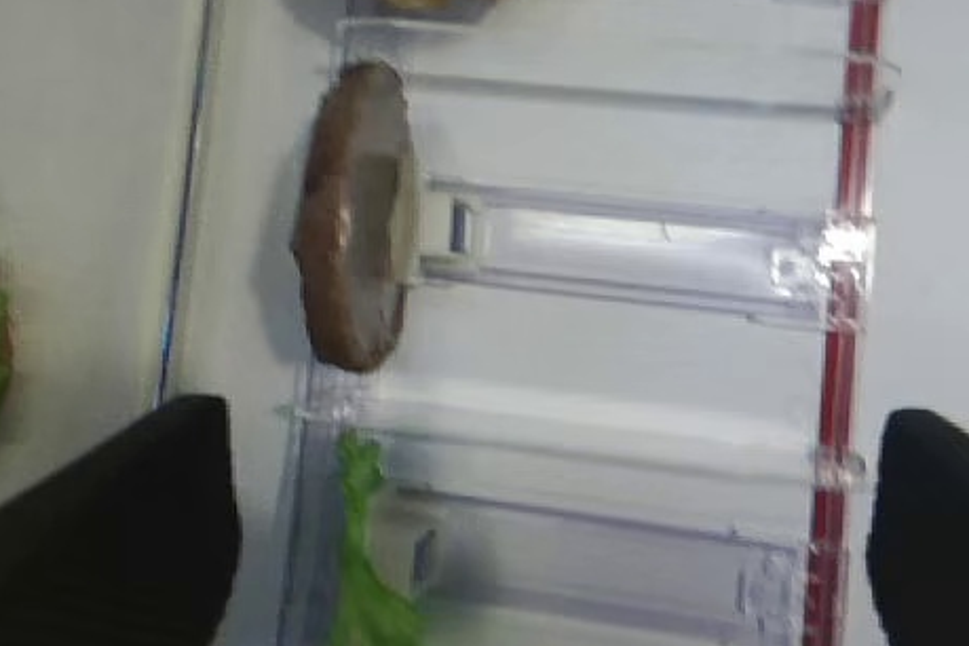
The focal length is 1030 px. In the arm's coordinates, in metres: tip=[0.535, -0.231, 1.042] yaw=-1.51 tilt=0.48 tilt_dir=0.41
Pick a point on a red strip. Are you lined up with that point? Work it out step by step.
Red strip: at (828, 571)
Spot straight below the gripper: (681, 367)
Offset right in the picture ≈ 0.048 m
Offset up in the picture ≈ -0.067 m
Picture right, in the arm's axes = (cos(yaw), sin(yaw)) = (cos(-1.51), sin(-1.51)) = (0.061, -0.998)
Picture up, in the arm's axes = (-sin(yaw), cos(yaw)) = (0.998, 0.061)
Move = offset right × picture right + offset up × picture up = 0.048 × (0.061, -0.998) + (-0.067) × (0.998, 0.061) = (-0.064, -0.052) m
New position = tip + move = (0.535, -0.231) + (-0.064, -0.052) = (0.471, -0.283) m
Distance to move = √((-0.064)² + (-0.052)²) = 0.082 m
Lined up (within 0.02 m)? 0.082 ≥ 0.02, so no
